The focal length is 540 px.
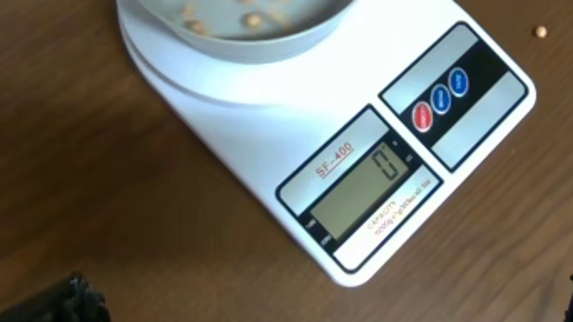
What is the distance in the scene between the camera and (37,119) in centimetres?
29.9

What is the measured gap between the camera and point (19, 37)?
1.024 ft

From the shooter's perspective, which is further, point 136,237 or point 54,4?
point 54,4

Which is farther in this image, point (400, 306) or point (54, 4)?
point (54, 4)

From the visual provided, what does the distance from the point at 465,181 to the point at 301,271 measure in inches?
3.90

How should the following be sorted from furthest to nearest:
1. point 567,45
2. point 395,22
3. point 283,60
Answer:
point 567,45 > point 395,22 > point 283,60

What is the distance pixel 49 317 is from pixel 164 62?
0.199 meters

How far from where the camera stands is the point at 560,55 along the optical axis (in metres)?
0.304

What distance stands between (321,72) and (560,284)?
165 millimetres

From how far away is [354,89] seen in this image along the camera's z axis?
27.6 cm

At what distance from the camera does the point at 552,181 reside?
285 mm

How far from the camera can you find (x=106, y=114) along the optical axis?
0.982ft

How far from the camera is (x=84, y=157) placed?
29.3 centimetres

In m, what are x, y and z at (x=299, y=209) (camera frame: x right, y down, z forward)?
(0.007, 0.023, 0.263)

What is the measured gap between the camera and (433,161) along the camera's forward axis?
0.273 m

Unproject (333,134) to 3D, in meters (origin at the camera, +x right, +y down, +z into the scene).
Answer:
(0.024, -0.014, 0.271)

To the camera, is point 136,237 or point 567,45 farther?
point 567,45

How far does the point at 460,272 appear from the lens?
274 mm

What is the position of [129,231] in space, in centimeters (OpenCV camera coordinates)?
(-7.7, 3.4, 28.2)

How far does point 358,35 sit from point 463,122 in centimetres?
7.2

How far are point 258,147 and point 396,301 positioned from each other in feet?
0.336

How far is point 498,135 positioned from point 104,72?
21.6cm

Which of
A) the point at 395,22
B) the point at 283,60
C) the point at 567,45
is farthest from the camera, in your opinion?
the point at 567,45
